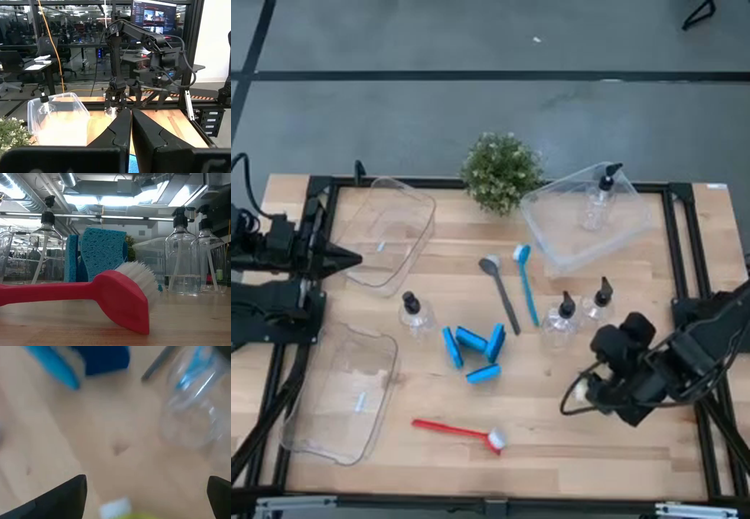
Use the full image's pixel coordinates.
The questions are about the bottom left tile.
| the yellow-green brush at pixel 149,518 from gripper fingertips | 14 centimeters |
